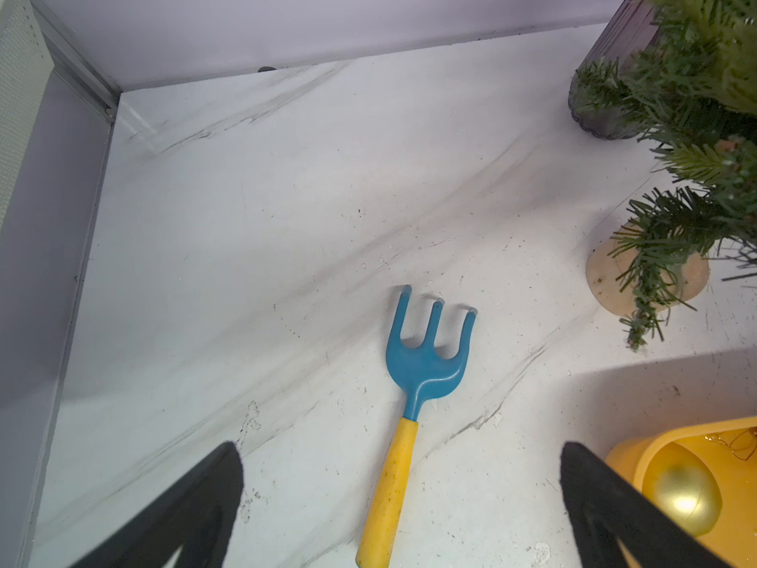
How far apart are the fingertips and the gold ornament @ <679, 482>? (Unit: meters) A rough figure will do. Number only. 0.24
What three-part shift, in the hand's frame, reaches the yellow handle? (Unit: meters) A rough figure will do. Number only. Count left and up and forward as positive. [0.02, -0.18, 0.06]
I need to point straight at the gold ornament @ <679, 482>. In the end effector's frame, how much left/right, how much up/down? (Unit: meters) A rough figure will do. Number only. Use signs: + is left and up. [-0.19, -0.13]
